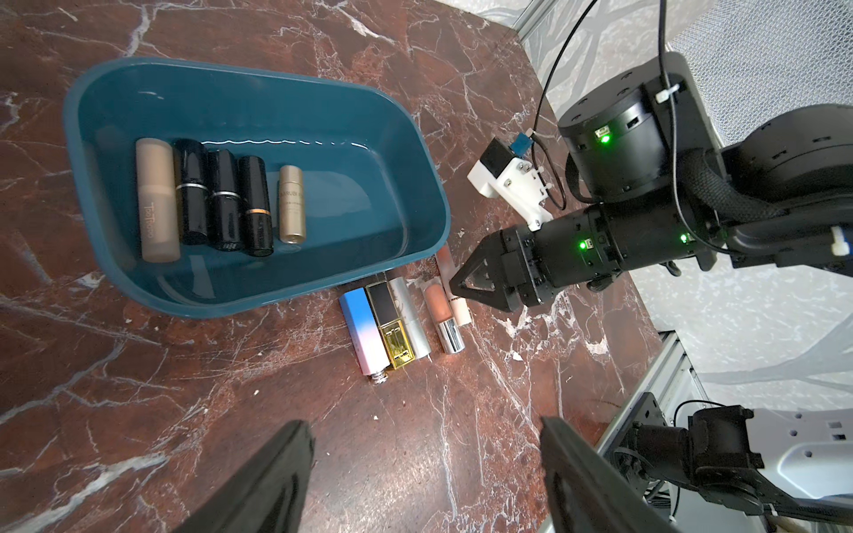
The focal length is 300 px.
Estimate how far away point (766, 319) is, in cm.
53.3
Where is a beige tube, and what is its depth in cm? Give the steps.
Position in the image: (155, 163)
Edge pixels: (152, 138), (161, 262)
Apparent span = √((161 − 152)² + (262 − 138)²) = 124 px
Physical span ≈ 8.6 cm
Depth = focal length × physical span / apparent span = 300 × 8.6 / 124 = 20.8 cm
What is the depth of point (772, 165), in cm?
16.2
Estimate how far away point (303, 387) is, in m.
0.239
